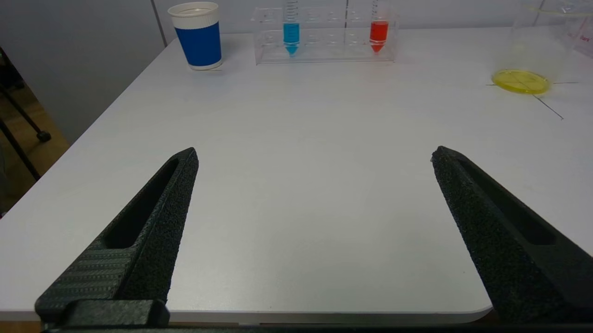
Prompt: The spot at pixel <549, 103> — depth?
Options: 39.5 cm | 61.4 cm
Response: 39.5 cm

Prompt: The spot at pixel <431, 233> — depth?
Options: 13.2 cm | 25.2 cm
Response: 25.2 cm

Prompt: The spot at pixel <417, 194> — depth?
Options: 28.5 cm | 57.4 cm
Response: 28.5 cm

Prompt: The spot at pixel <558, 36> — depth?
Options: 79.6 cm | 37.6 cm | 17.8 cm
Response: 37.6 cm

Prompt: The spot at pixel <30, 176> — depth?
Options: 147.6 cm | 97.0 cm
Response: 147.6 cm

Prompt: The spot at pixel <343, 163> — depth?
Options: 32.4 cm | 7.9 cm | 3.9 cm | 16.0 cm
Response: 32.4 cm

